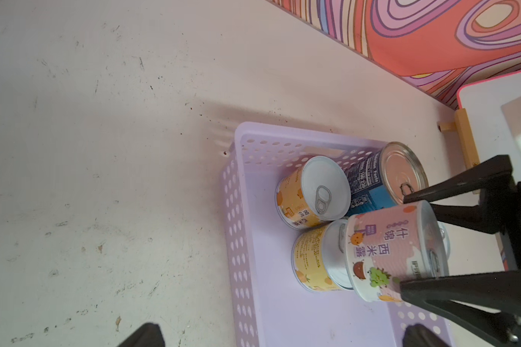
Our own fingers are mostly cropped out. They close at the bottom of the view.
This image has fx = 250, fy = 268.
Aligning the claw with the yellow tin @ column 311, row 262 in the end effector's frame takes 3 cm to the right and 11 cm down.
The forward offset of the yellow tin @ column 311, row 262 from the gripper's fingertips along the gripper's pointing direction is 16 cm.
